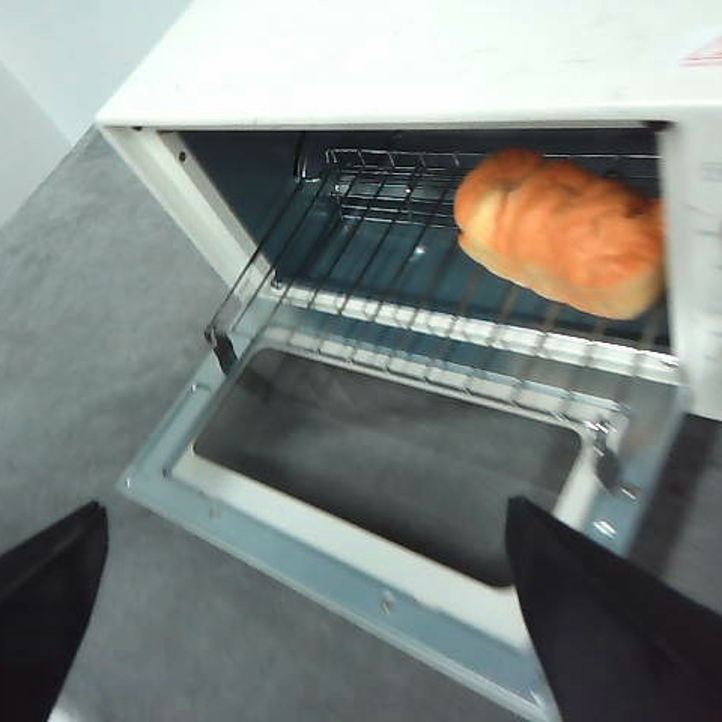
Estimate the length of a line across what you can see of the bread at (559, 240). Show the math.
Physical size ~ 5.6 cm
Edges: (538, 292), (589, 171)
Size in pixels = sqrt((589 - 538)**2 + (292 - 171)**2) = 131 px
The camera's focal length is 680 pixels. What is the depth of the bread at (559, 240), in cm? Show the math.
Distance = focal length * physical size / size in pixels = 680 * 5.6 / 131 = 29.1 cm
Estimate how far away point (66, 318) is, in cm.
65.9
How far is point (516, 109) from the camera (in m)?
0.230
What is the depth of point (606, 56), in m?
0.221
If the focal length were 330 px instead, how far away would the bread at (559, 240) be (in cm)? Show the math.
Distance = focal length * physical size / size in pixels = 330 * 5.6 / 131 = 14.1 cm
